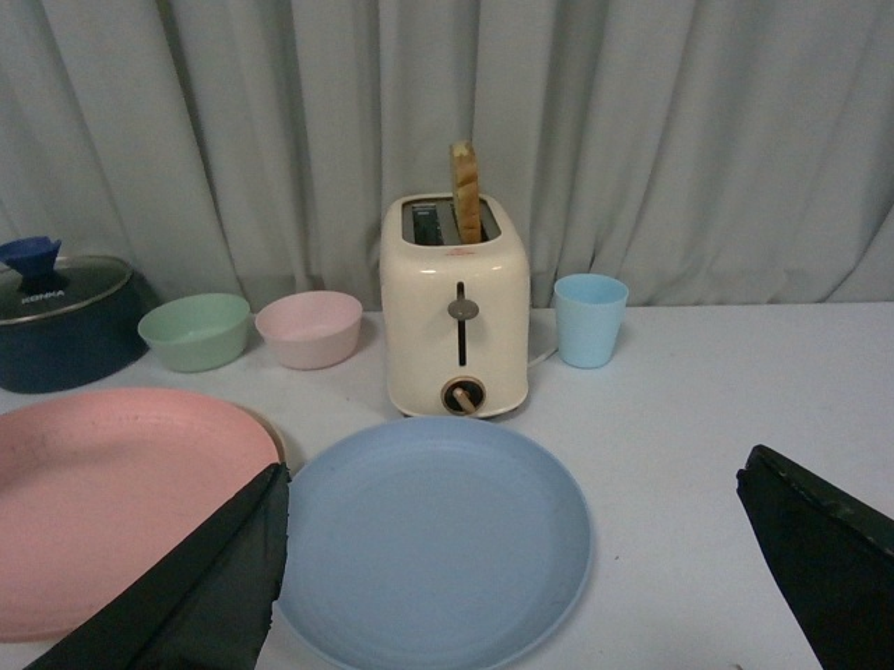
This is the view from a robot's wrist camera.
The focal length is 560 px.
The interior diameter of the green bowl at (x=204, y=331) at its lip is 10.7 cm.
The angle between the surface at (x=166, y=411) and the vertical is 47°.
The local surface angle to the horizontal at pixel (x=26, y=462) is 36°.
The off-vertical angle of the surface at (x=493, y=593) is 89°.
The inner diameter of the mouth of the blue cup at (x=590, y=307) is 6.8 cm.
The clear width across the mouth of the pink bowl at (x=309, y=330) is 10.7 cm.
